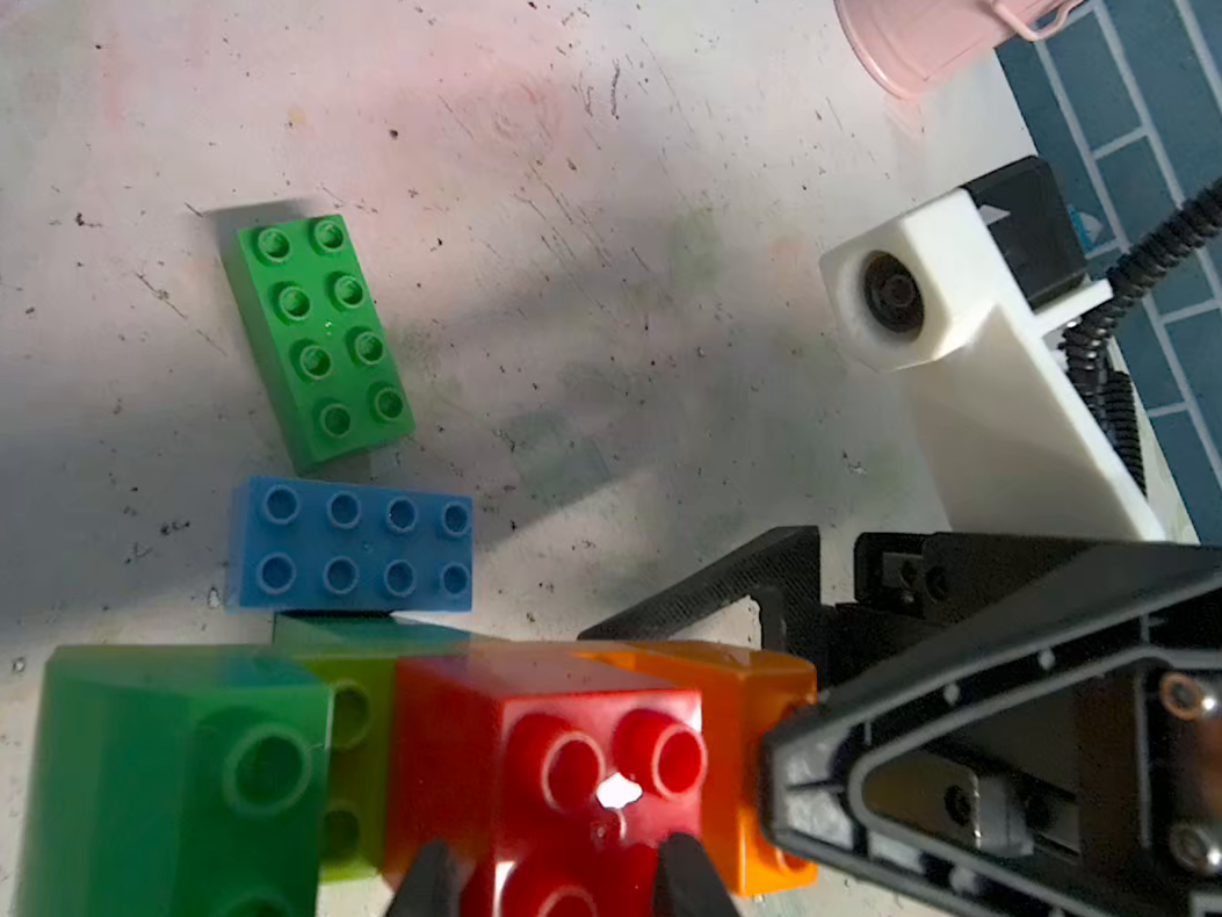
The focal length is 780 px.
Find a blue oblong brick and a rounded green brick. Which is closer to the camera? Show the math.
Blue oblong brick: pixel (353, 543), depth ≈ 20.7 cm
Rounded green brick: pixel (167, 816), depth ≈ 8.1 cm
Compare the depths: 8.1 < 20.7
Answer: rounded green brick
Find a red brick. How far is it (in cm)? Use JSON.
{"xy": [556, 804], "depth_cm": 9.2}
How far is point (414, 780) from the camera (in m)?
0.102
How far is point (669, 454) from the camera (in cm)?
30.1
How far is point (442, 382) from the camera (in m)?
0.256
